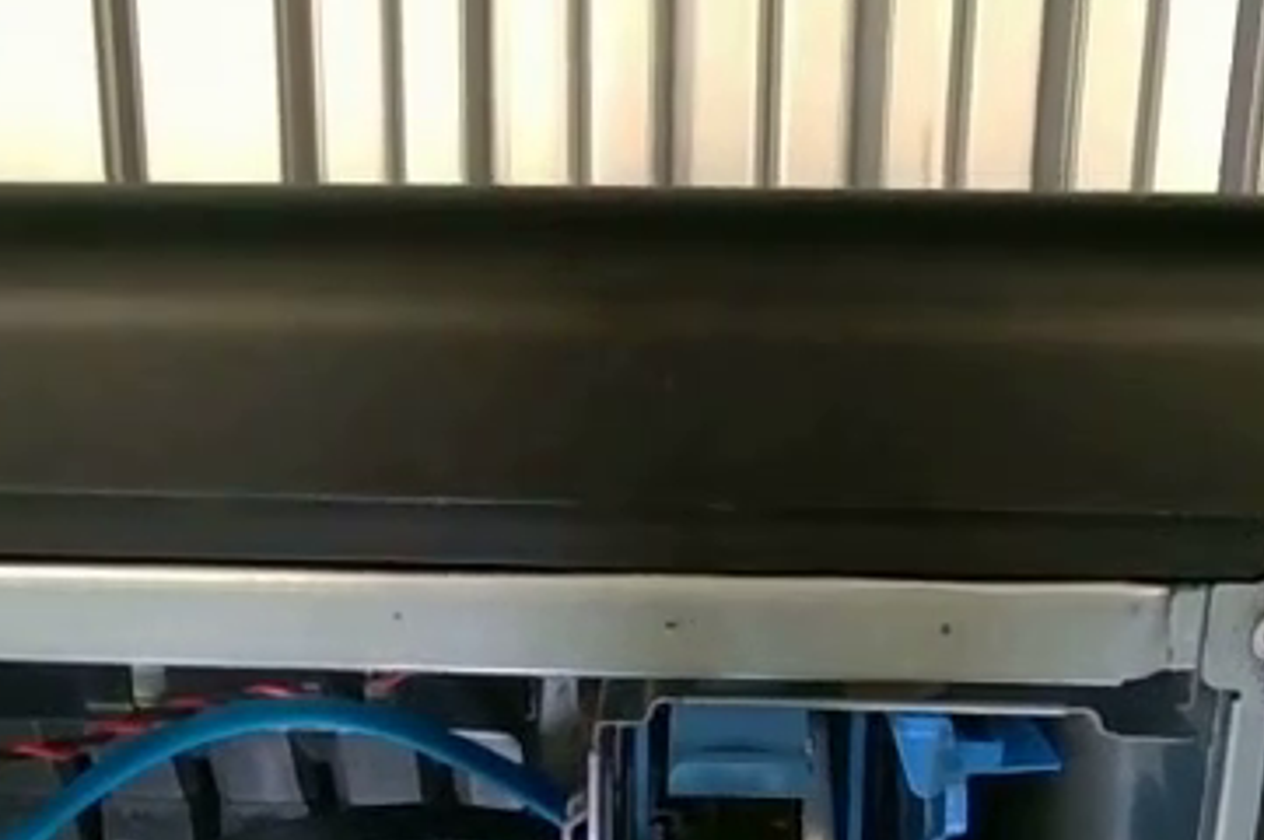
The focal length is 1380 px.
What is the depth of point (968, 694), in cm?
15.2
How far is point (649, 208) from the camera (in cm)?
13.9
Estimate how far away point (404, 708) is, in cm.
20.8
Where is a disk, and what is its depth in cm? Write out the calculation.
Pixel: (747, 785)
Edges: (668, 748), (811, 754)
Size in the image = sqrt((811 - 668)^2 + (754 - 748)^2) = 143 px
Actual size ≈ 1.6 cm
Distance from the camera = focal length * actual size / size in the image = 1380 * 1.6 / 143 = 15.4 cm
